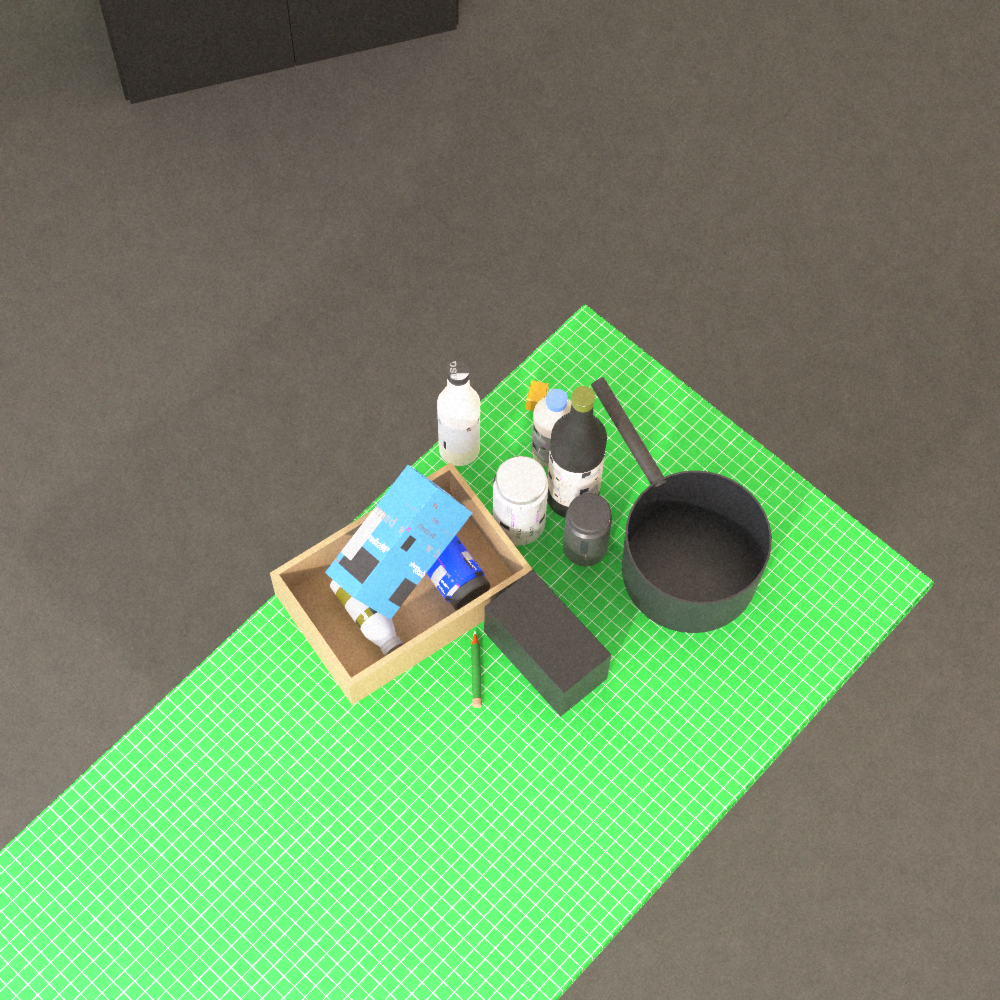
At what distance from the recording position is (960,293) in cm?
398.9

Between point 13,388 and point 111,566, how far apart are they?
45.3cm

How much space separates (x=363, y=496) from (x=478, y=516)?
1.108m

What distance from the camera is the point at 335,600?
105.60 inches

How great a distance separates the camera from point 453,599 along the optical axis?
8.647ft

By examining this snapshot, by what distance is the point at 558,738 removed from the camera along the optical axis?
2.604 m

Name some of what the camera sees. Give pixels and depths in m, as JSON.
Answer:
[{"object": "jar", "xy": [587, 529], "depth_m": 2.605}, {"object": "box", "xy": [546, 642], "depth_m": 2.559}]

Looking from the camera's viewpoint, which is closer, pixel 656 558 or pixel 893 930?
pixel 656 558

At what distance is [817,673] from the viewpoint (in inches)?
104.26

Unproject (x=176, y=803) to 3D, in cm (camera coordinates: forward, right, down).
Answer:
(255.8, -43.3, 40.6)

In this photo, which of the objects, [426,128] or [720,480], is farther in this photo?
[426,128]

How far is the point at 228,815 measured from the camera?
255.2 cm

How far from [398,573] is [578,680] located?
0.279 meters

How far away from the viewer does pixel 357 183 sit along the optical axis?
408.7 centimetres

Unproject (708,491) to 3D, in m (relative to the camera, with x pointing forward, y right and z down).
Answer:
(2.695, 0.294, -0.012)

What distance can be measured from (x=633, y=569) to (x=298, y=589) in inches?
18.66

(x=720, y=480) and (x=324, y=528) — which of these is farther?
(x=324, y=528)

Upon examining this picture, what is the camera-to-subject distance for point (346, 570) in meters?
2.547
